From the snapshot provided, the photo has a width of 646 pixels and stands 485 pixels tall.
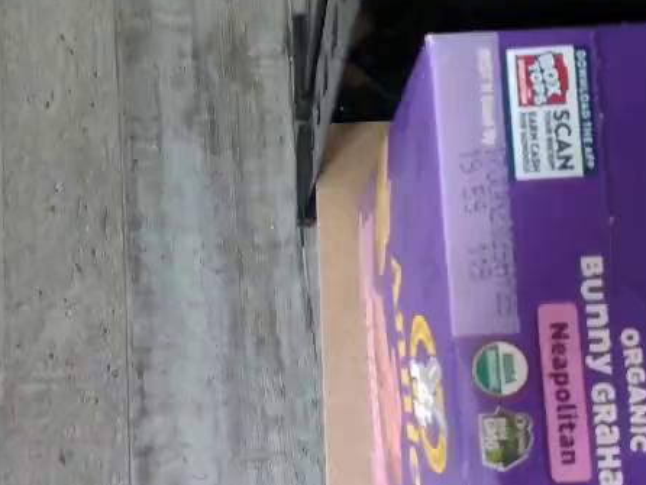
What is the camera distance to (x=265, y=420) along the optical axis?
0.420 metres

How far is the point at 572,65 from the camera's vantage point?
164 millimetres

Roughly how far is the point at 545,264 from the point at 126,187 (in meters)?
0.307

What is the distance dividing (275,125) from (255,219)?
4.9 cm

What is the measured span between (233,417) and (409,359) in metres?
0.230

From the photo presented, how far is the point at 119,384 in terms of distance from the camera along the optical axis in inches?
16.40

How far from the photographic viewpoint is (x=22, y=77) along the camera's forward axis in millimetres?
436

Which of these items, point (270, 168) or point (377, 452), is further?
point (270, 168)

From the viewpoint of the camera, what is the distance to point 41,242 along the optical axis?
0.424 meters

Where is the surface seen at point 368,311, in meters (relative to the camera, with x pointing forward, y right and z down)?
(0.293, 0.015, 0.023)

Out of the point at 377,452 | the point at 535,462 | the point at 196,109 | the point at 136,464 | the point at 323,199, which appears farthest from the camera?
the point at 196,109

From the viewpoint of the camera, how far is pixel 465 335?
0.157 metres

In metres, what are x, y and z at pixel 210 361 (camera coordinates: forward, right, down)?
(0.422, -0.055, 0.058)

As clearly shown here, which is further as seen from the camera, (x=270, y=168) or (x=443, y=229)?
(x=270, y=168)

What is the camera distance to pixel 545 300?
157 mm

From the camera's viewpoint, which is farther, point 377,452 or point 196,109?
point 196,109

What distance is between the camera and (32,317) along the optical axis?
418 millimetres

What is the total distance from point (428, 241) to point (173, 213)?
0.273m

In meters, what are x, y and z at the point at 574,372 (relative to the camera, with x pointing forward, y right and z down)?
(0.155, 0.045, 0.023)

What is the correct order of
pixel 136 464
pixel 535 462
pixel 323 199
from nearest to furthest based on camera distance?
pixel 535 462 → pixel 323 199 → pixel 136 464

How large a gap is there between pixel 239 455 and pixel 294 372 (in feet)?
0.155

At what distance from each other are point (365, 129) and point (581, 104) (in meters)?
0.209

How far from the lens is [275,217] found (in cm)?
43.6
